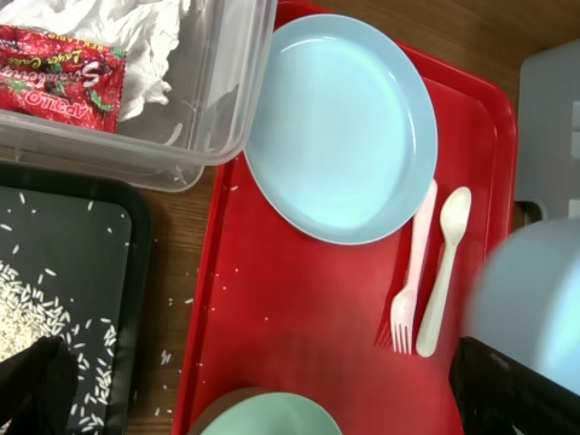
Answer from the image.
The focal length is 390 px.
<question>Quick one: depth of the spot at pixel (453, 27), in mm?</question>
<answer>405 mm.</answer>
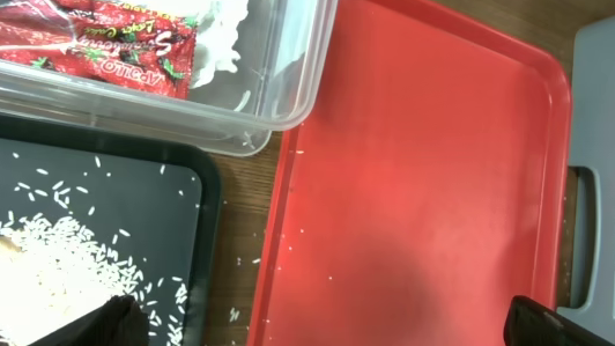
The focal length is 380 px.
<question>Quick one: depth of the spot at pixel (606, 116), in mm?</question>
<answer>369 mm.</answer>
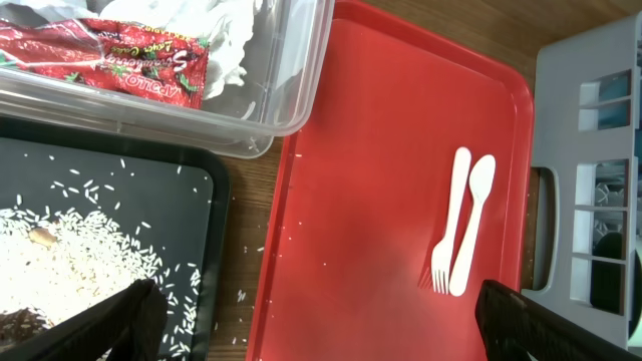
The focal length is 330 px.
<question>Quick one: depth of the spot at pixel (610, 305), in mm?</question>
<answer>321 mm.</answer>
